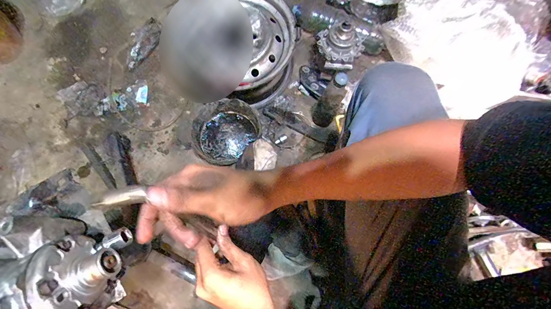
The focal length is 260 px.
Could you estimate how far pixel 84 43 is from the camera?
2.846 ft

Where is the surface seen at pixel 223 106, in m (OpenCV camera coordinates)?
(-0.158, -0.147, 0.795)

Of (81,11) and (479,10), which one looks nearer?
(479,10)

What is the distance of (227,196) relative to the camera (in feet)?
0.776

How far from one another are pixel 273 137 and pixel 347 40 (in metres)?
0.337

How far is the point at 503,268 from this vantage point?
0.713 m

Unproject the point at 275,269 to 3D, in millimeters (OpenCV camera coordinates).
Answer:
(0, 288, 659)

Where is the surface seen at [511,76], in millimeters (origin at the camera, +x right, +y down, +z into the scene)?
(818, -270, 915)

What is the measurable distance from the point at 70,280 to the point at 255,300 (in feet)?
0.637

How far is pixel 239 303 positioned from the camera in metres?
0.316

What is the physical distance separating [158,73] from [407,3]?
0.756 m

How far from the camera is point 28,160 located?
2.534 ft

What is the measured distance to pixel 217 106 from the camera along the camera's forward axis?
0.799 m

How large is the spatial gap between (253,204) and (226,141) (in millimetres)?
560

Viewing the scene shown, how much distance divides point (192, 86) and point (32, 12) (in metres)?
0.618

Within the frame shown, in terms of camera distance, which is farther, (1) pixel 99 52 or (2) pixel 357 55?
(1) pixel 99 52

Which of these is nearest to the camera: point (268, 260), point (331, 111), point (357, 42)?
point (268, 260)

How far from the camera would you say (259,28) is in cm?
74.7

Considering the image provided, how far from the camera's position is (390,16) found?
0.801 m

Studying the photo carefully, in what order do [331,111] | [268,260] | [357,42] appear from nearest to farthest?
[268,260]
[357,42]
[331,111]

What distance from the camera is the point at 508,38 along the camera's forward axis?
2.562 feet
